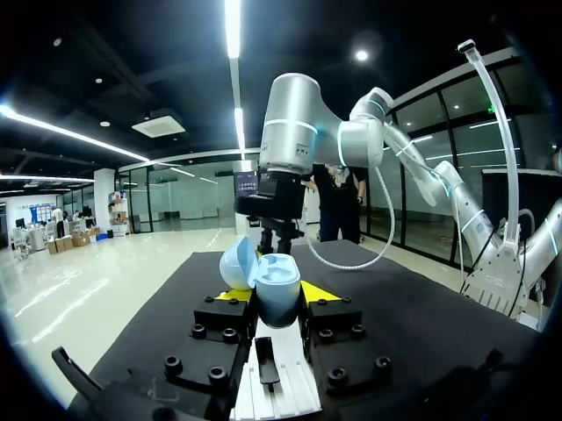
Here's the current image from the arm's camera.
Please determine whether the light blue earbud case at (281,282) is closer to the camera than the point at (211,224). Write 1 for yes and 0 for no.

1

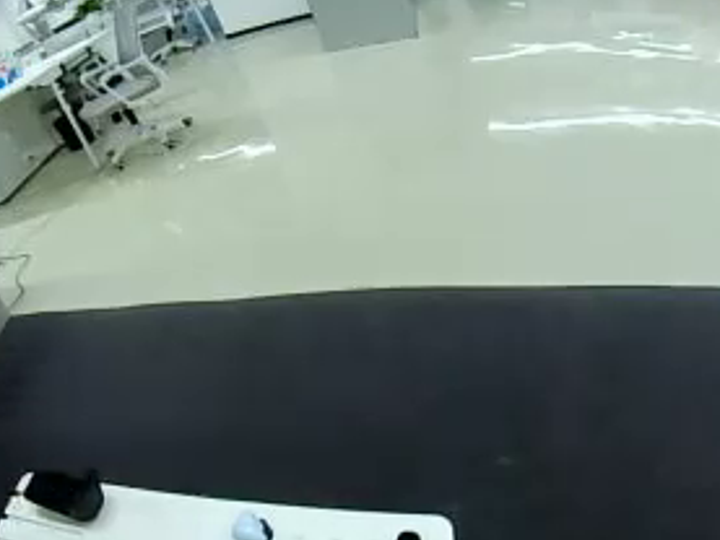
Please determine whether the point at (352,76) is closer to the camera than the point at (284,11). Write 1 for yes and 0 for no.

1

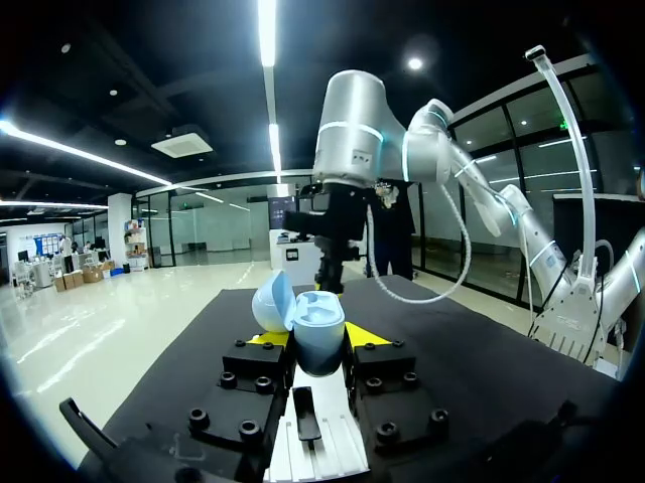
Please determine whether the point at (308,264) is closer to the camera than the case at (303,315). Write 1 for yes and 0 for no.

0

